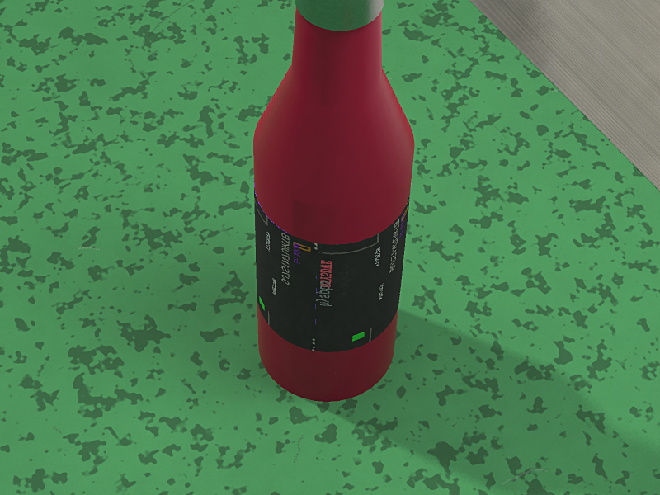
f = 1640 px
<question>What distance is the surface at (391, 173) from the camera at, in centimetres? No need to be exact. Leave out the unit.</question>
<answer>59</answer>
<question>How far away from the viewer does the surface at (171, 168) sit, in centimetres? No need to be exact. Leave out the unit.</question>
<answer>77</answer>
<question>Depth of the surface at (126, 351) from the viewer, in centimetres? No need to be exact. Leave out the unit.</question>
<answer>72</answer>
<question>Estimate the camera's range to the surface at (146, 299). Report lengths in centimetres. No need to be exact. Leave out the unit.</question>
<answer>73</answer>
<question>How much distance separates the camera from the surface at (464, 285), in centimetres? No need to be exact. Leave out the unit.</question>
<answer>74</answer>
